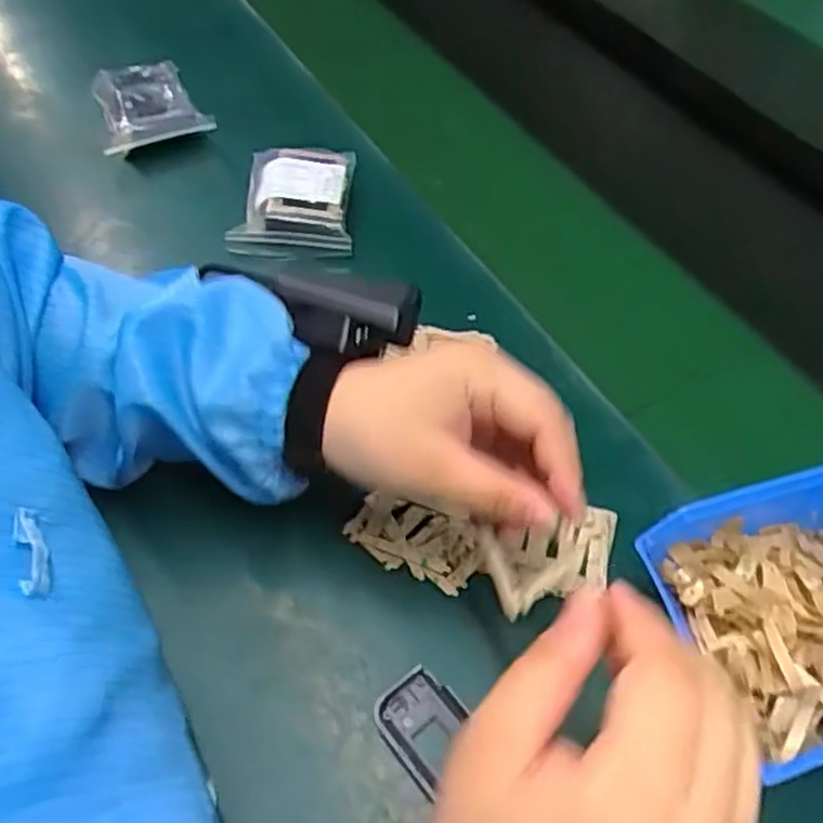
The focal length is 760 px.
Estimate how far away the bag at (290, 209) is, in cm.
59.4
